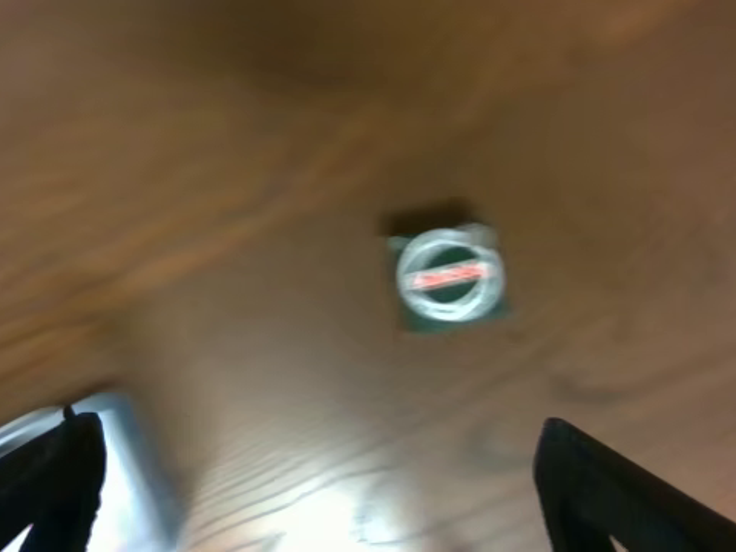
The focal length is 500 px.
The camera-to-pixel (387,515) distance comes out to 33.4 cm.
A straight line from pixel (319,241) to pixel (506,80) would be 16.5 cm long.
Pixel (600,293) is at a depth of 34.9 cm.
